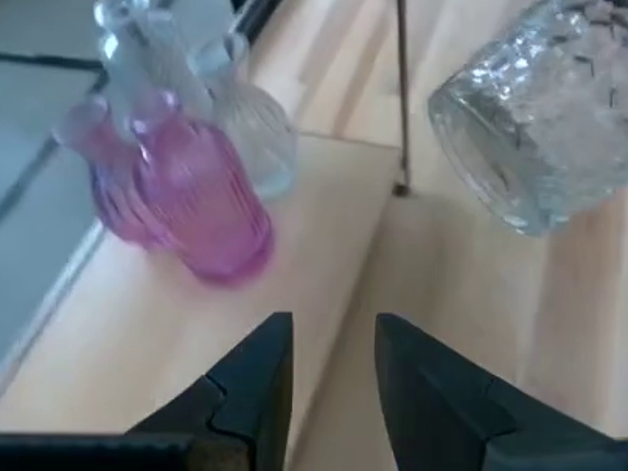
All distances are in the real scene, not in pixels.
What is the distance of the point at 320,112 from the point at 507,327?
25.6 centimetres

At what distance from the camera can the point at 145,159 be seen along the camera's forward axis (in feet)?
0.860

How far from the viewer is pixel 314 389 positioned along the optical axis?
0.288 metres

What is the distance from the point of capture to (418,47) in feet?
1.635

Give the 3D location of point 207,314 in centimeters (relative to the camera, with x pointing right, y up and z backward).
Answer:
(-7.0, -5.2, -32.5)

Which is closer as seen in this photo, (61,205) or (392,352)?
(392,352)

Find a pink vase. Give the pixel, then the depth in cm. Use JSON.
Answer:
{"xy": [177, 199], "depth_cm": 27.1}

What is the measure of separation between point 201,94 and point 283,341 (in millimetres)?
239

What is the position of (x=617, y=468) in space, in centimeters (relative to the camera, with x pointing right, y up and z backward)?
(2.4, -1.9, -4.0)

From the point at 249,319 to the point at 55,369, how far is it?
134 mm

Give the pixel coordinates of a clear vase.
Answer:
(247, 129)

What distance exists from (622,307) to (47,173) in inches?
75.57

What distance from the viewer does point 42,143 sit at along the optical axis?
6.302 feet

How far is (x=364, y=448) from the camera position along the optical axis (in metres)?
0.304

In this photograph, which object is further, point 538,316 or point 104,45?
point 538,316

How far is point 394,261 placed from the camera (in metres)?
0.372

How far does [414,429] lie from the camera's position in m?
0.082

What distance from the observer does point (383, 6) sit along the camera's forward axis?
0.546 meters

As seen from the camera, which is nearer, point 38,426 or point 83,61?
point 38,426
